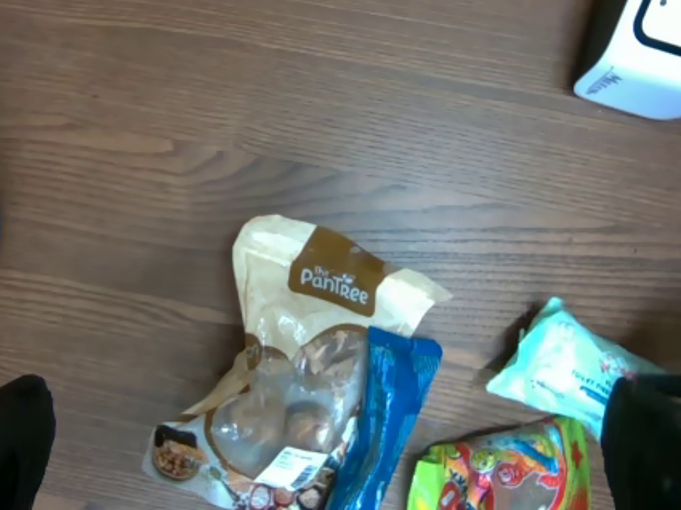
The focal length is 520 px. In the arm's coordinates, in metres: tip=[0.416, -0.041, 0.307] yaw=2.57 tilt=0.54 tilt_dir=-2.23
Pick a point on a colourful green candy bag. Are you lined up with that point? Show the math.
Colourful green candy bag: at (503, 470)
Spot straight below the gripper: (299, 304)
Error right in the image ~ 0.145 m
Error up in the image ~ -0.116 m
Image right, in the arm's axes = (cos(yaw), sin(yaw)) = (cos(2.57), sin(2.57)) = (-0.841, 0.541)
Image up, in the arm's axes = (-sin(yaw), cos(yaw)) = (-0.541, -0.841)
Move = error right * image right + error up * image up = 0.145 * (-0.841, 0.541) + (-0.116) * (-0.541, -0.841) = (-0.059, 0.176) m
New position = tip + move = (0.416, -0.041) + (-0.059, 0.176) = (0.357, 0.135) m
Length of the move = sqrt((-0.059)**2 + 0.176**2) = 0.186 m
Lined up (within 0.02 m)? 0.186 >= 0.02, so no
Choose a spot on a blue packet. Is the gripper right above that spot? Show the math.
Blue packet: at (383, 416)
Spot straight below the gripper: (299, 304)
Error right in the image ~ 0.060 m
Error up in the image ~ -0.078 m
Image right, in the arm's axes = (cos(yaw), sin(yaw)) = (cos(2.57), sin(2.57)) = (-0.841, 0.541)
Image up, in the arm's axes = (-sin(yaw), cos(yaw)) = (-0.541, -0.841)
Move = error right * image right + error up * image up = 0.060 * (-0.841, 0.541) + (-0.078) * (-0.541, -0.841) = (-0.008, 0.098) m
New position = tip + move = (0.416, -0.041) + (-0.008, 0.098) = (0.408, 0.057) m
Length of the move = sqrt((-0.008)**2 + 0.098**2) = 0.098 m
Lined up (within 0.02 m)? 0.098 >= 0.02, so no
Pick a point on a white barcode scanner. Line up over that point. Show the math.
White barcode scanner: at (680, 16)
Spot straight below the gripper: (299, 304)
Error right in the image ~ 0.262 m
Error up in the image ~ 0.199 m
Image right, in the arm's axes = (cos(yaw), sin(yaw)) = (cos(2.57), sin(2.57)) = (-0.841, 0.541)
Image up, in the arm's axes = (-sin(yaw), cos(yaw)) = (-0.541, -0.841)
Move = error right * image right + error up * image up = 0.262 * (-0.841, 0.541) + 0.199 * (-0.541, -0.841) = (-0.328, -0.026) m
New position = tip + move = (0.416, -0.041) + (-0.328, -0.026) = (0.088, -0.067) m
Length of the move = sqrt((-0.328)**2 + (-0.026)**2) = 0.329 m
Already lined up (within 0.02 m)? 0.329 >= 0.02, so no
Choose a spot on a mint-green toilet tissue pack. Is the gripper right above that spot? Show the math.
Mint-green toilet tissue pack: at (576, 369)
Spot straight below the gripper: (299, 304)
Error right in the image ~ 0.202 m
Error up in the image ~ -0.047 m
Image right, in the arm's axes = (cos(yaw), sin(yaw)) = (cos(2.57), sin(2.57)) = (-0.841, 0.541)
Image up, in the arm's axes = (-sin(yaw), cos(yaw)) = (-0.541, -0.841)
Move = error right * image right + error up * image up = 0.202 * (-0.841, 0.541) + (-0.047) * (-0.541, -0.841) = (-0.144, 0.149) m
New position = tip + move = (0.416, -0.041) + (-0.144, 0.149) = (0.272, 0.108) m
Length of the move = sqrt((-0.144)**2 + 0.149**2) = 0.207 m
Lined up (within 0.02 m)? 0.207 >= 0.02, so no
